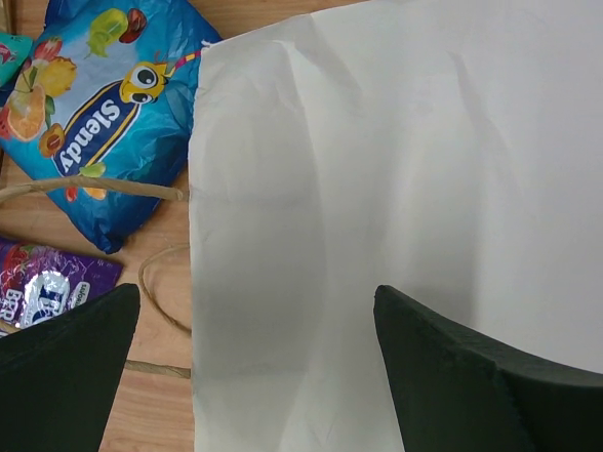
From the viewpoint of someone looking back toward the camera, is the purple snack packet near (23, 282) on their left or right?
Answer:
right
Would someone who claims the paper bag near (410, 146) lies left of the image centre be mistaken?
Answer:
yes
